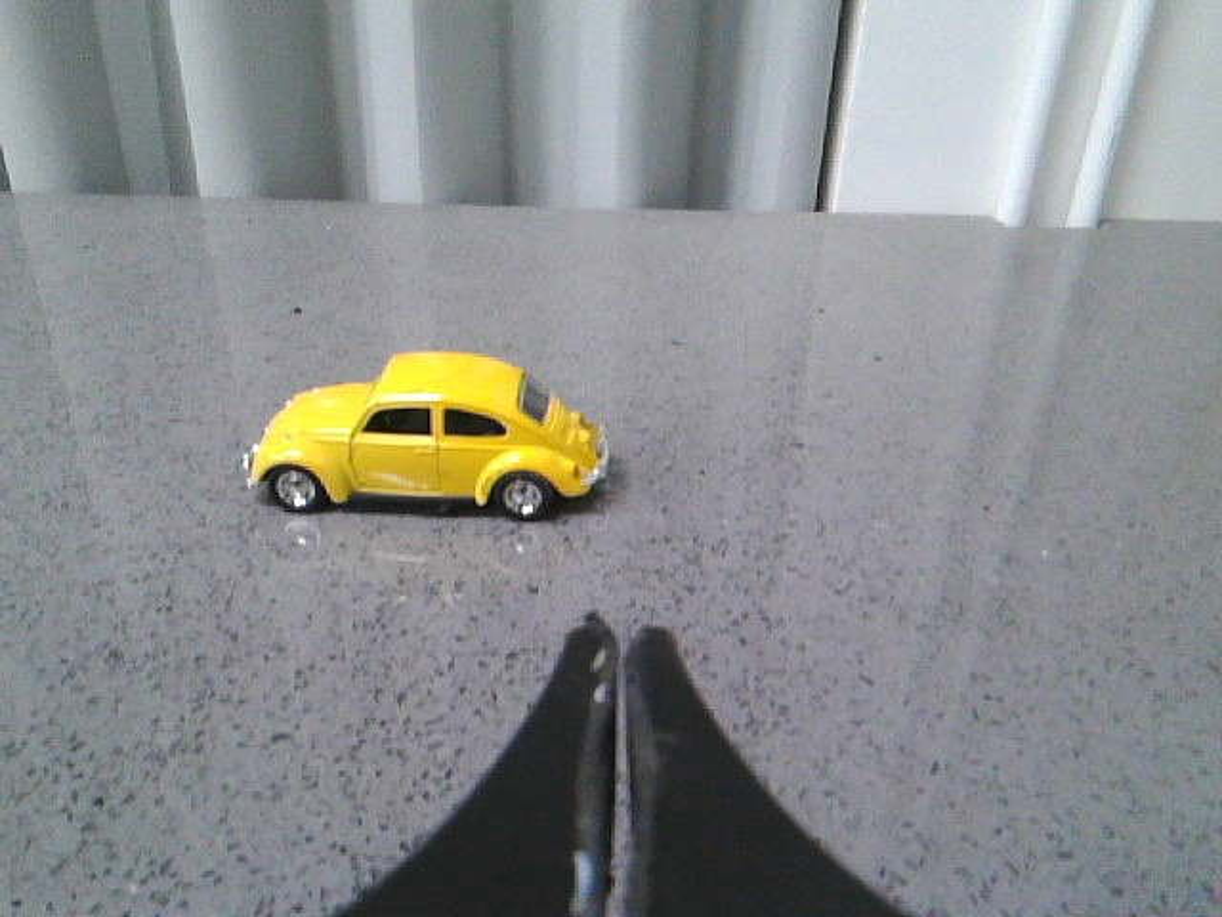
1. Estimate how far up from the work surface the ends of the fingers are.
approximately 76mm
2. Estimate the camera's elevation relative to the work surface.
approximately 159mm
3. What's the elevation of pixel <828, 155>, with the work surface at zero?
approximately 36mm
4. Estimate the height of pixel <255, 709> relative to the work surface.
approximately 0mm
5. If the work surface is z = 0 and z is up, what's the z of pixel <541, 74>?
approximately 80mm
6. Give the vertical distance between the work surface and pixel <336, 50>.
approximately 90mm
